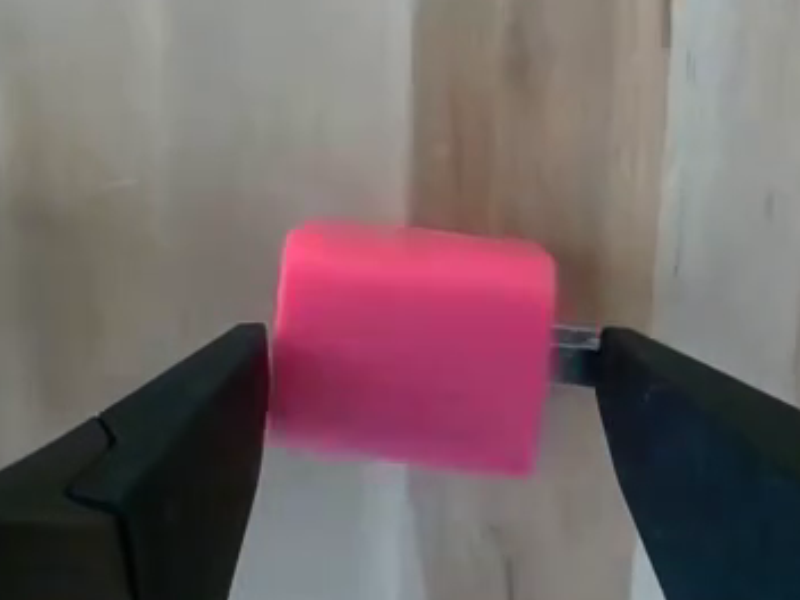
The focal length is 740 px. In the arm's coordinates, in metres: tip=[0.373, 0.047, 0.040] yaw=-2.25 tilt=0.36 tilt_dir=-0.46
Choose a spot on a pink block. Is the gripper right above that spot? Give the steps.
Pink block: at (414, 346)
Spot straight below the gripper: (431, 372)
Gap right in the picture ≈ -0.003 m
Gap up in the picture ≈ 0.005 m
Picture right, in the arm's axes = (cos(yaw), sin(yaw)) = (cos(-2.25), sin(-2.25)) = (-0.628, -0.778)
Picture up, in the arm's axes = (-sin(yaw), cos(yaw)) = (0.778, -0.628)
Move = gap right × picture right + gap up × picture up = -0.003 × (-0.628, -0.778) + 0.005 × (0.778, -0.628) = (0.006, -0.001) m
Target = tip + move = (0.373, 0.047) + (0.006, -0.001) = (0.379, 0.046) m
Distance to move = √(0.006² + (-0.001)²) = 0.006 m
Lined up (within 0.02 m)? 0.006 < 0.02, so yes
